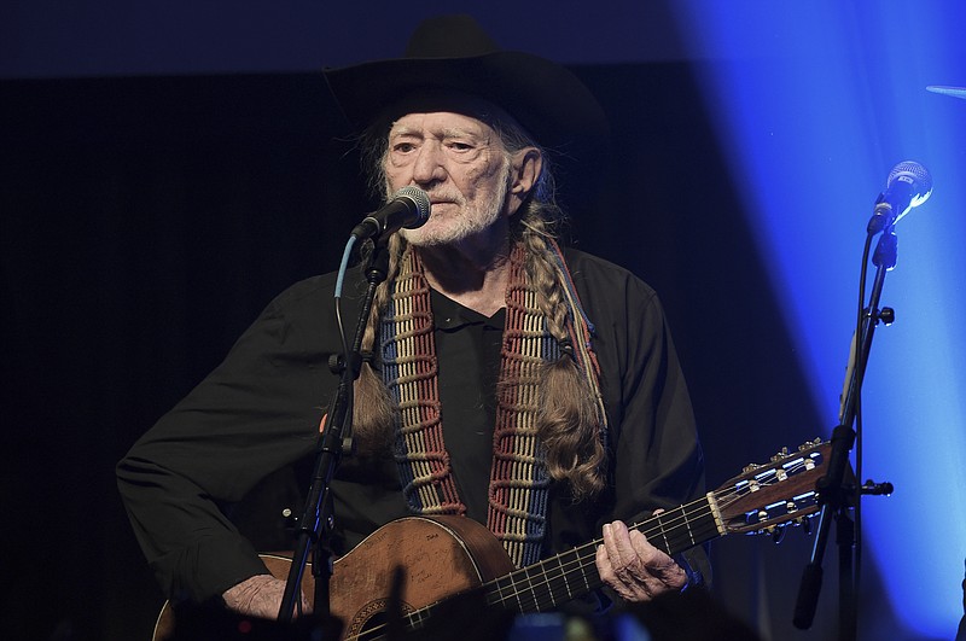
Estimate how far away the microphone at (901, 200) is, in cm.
596.5
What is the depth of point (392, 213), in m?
6.06
